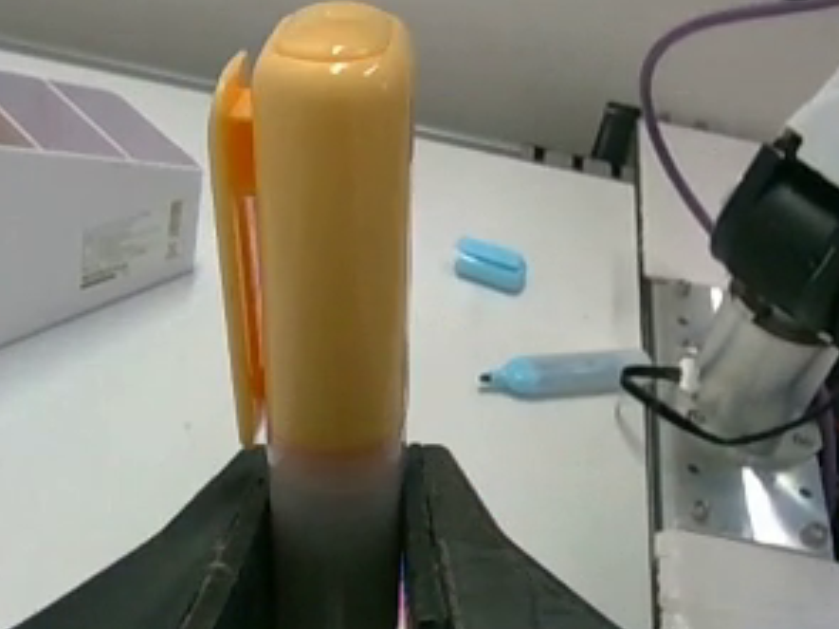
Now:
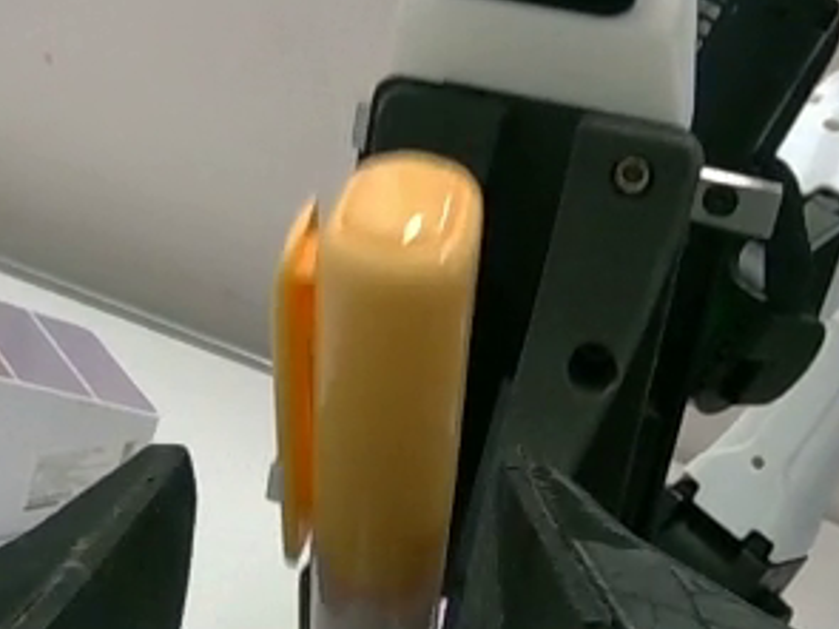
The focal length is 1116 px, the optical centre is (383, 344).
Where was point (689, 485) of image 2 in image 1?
[792, 140]
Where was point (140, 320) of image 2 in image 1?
[171, 81]
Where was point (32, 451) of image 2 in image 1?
[74, 223]
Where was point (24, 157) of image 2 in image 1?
out of view
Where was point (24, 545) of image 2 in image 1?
on the gripper
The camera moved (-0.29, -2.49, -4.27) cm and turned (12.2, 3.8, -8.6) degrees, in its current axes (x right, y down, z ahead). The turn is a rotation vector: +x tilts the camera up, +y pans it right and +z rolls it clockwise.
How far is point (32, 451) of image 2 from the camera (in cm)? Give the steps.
Same point in image 1: (74, 223)
Lens distortion: small
Corrected for the turn = (74, 223) rotated by (-12.2, -3.8, 8.6) degrees = (-1, 409)
Shift in y = 409 − 451 = -42 px
Pixels from centre = 409 − 344 = 65 px
Depth = (focal length × move down − pixels from centre × move ahead) / shift = (1116 × (-2.49) − 65 × (-4.27)) / (-42) = (-2778.84 − (-277.55)) / (-42) = -2501.29 / (-42) = 59.6 cm
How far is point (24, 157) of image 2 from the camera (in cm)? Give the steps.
Same point in image 1: out of view, so can't triangulate
Depth ≈ 89.4 cm
